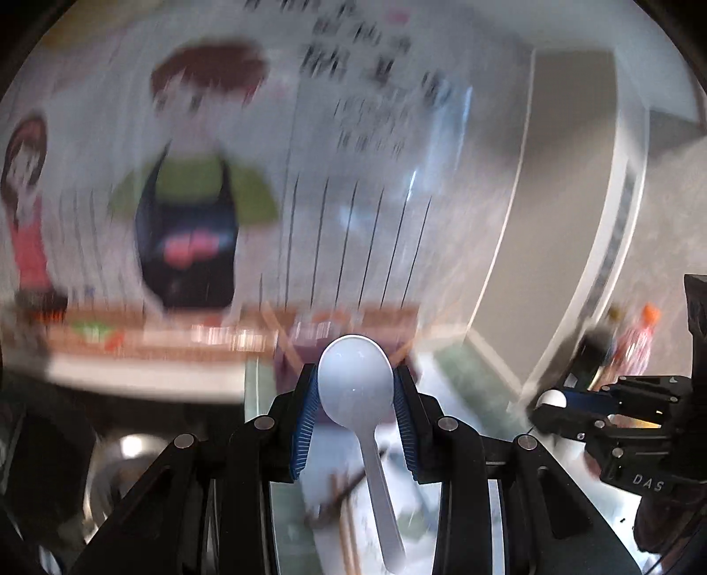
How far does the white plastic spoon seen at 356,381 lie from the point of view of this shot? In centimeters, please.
12.5 centimeters
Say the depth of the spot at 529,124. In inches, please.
13.8 inches
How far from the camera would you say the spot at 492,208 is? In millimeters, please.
432 millimeters
